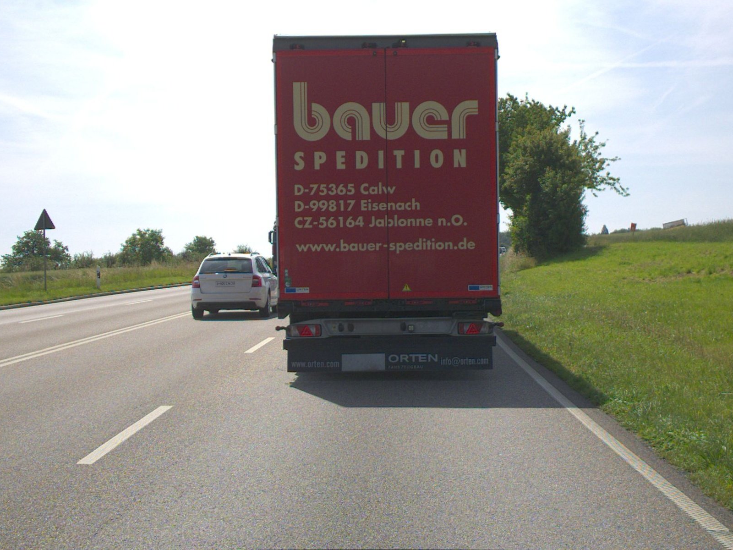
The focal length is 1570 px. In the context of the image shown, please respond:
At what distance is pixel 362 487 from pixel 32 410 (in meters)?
5.84

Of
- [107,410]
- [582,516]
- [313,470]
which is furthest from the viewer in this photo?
[107,410]

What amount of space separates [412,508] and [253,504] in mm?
938

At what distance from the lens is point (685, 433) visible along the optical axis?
1218cm

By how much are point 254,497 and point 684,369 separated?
30.8 feet

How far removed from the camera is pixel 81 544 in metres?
8.15

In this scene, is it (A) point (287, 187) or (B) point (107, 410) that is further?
(A) point (287, 187)

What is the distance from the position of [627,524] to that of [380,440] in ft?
12.9

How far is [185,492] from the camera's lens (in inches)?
388

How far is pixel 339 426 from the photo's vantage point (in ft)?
44.4

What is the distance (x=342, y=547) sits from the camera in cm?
815

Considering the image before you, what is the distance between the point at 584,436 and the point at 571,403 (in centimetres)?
262

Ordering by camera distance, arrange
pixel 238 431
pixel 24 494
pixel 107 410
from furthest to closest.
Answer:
1. pixel 107 410
2. pixel 238 431
3. pixel 24 494

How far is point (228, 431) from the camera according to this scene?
43.4 ft

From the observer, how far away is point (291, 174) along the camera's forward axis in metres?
17.4

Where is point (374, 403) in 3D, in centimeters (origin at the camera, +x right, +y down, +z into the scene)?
(7, 126, 1555)

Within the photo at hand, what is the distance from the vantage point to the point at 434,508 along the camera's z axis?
30.6ft

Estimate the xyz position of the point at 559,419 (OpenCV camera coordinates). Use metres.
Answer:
(1.73, 1.29, 14.12)

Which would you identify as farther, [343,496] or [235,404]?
[235,404]

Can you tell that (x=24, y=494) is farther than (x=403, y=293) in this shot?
No

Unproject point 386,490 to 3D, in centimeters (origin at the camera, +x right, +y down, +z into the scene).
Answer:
(13, 135, 993)

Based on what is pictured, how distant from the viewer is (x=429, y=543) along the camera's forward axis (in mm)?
8115

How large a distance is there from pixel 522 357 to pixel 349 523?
13130mm
